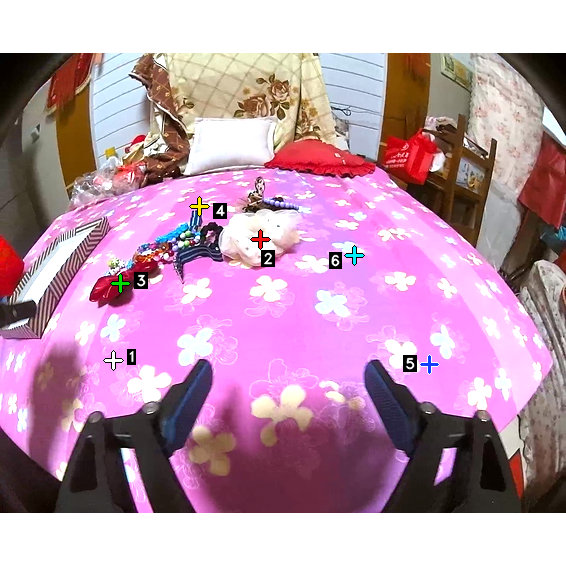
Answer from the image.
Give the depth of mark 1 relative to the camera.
roughly 6.6 inches
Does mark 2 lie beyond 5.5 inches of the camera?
yep
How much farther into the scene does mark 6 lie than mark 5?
roughly 4.7 inches
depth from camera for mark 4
roughly 16.5 inches
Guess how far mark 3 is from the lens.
roughly 8.5 inches
